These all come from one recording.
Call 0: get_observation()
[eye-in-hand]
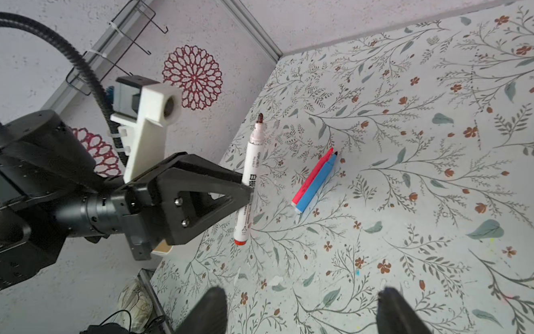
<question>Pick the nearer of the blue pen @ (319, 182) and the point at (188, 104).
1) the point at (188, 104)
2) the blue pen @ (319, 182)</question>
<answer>2)</answer>
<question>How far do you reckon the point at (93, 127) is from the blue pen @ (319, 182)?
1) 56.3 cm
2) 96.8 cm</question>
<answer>1)</answer>
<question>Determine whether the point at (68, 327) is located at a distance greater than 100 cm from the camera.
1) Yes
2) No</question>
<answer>2)</answer>
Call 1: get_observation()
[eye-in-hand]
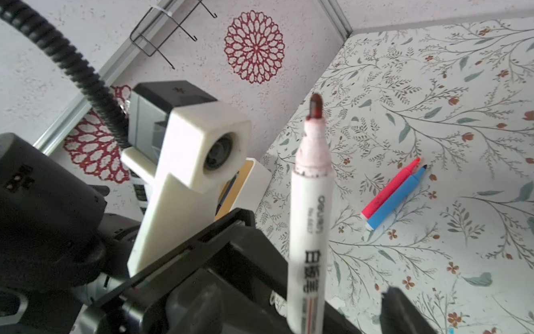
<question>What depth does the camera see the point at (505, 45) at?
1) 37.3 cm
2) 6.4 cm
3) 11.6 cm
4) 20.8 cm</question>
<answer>1)</answer>
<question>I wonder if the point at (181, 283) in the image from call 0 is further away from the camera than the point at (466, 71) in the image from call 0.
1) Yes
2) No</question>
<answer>1)</answer>
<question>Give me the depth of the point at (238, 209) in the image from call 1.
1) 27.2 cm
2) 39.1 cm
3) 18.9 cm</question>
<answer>3)</answer>
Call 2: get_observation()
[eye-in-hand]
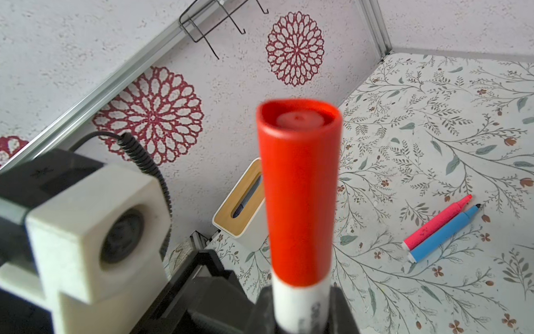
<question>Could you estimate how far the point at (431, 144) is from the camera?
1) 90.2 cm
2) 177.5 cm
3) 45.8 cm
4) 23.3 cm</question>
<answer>3)</answer>
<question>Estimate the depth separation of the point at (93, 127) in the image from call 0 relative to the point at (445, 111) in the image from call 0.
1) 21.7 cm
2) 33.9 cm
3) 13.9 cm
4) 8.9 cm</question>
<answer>2)</answer>
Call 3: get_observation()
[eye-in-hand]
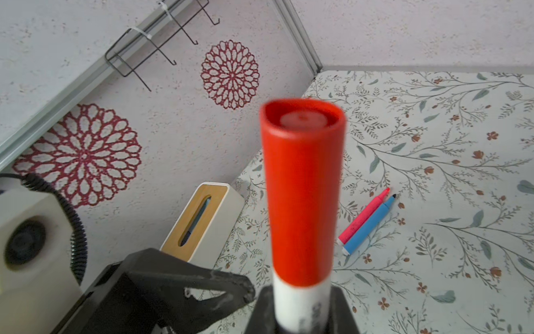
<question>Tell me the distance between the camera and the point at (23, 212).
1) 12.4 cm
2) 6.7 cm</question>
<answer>1)</answer>
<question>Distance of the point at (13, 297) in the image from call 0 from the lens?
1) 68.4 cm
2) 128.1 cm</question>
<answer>1)</answer>
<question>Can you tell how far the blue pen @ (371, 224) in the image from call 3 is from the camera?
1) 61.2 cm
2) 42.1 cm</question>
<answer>2)</answer>
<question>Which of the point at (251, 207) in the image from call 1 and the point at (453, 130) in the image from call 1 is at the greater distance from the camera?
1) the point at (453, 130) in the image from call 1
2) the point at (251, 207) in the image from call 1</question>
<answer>2)</answer>
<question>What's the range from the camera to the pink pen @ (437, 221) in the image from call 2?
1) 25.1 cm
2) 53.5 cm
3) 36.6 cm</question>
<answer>3)</answer>
